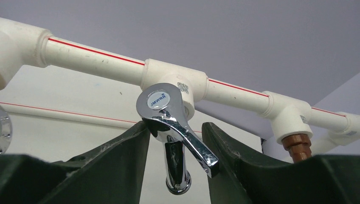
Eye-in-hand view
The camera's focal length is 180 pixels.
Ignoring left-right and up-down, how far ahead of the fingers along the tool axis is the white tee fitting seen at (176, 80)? 0.040 metres
